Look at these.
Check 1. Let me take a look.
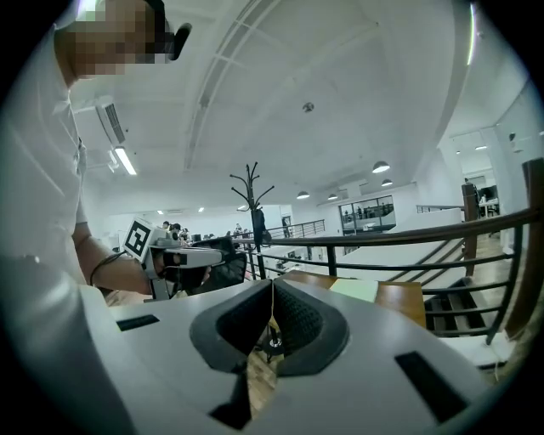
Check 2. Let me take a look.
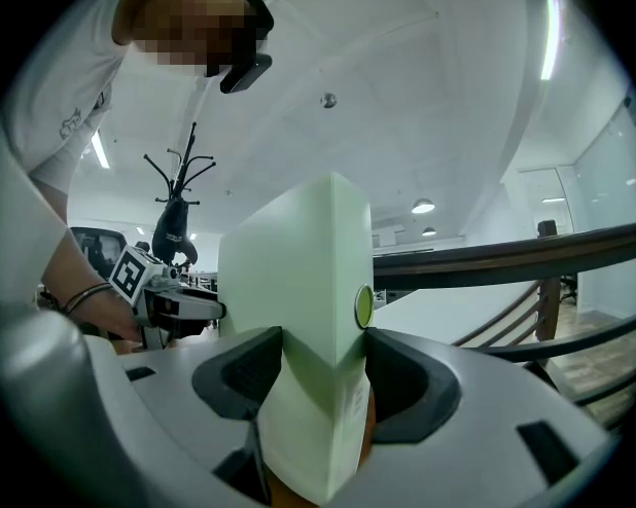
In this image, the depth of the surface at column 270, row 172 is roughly 3.65 metres.
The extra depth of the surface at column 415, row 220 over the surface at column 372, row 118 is 3.56 metres.
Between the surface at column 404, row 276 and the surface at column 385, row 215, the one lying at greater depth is the surface at column 385, row 215.
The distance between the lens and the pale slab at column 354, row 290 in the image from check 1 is 0.56 metres.
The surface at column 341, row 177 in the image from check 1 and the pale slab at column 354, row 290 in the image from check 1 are 6.93 metres apart.
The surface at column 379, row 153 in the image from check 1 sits 4.02 metres from the camera.
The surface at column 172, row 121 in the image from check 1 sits 1.83 metres from the camera.
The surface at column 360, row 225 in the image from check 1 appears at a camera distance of 6.48 metres.
